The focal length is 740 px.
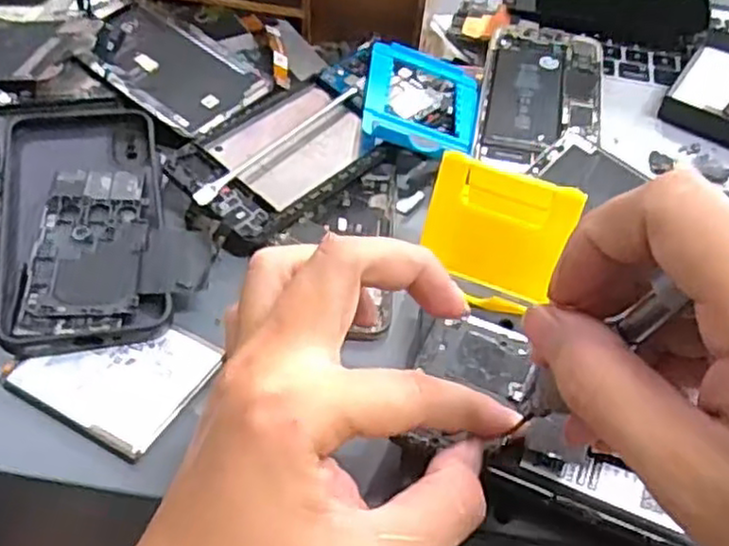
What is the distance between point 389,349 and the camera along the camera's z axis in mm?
347

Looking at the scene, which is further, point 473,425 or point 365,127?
point 365,127

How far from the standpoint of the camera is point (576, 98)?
455mm

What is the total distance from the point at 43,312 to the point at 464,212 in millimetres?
198

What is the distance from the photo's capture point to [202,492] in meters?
0.23

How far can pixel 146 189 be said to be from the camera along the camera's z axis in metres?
0.38

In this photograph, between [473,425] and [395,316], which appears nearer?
[473,425]

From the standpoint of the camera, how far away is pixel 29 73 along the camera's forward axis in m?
0.42

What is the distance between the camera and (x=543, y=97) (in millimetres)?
455

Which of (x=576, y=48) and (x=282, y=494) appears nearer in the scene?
(x=282, y=494)

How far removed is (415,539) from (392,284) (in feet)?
0.29

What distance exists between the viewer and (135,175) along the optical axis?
0.39m

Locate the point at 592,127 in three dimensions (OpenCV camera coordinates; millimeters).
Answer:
(137, -88, 438)

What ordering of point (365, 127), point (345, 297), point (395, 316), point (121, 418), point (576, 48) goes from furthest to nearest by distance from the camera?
point (576, 48), point (365, 127), point (395, 316), point (121, 418), point (345, 297)

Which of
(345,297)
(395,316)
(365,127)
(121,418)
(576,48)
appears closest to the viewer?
(345,297)

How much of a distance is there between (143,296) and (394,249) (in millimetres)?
134

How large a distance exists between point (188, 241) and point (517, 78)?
23.9 cm

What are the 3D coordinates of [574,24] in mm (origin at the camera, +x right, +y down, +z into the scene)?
(153, -181, 529)

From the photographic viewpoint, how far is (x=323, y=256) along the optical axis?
257mm

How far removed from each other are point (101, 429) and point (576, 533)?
0.627 feet

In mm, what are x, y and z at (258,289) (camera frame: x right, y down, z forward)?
(-38, 6, 270)

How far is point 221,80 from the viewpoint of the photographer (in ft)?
1.43

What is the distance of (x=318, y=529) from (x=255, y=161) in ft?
0.75
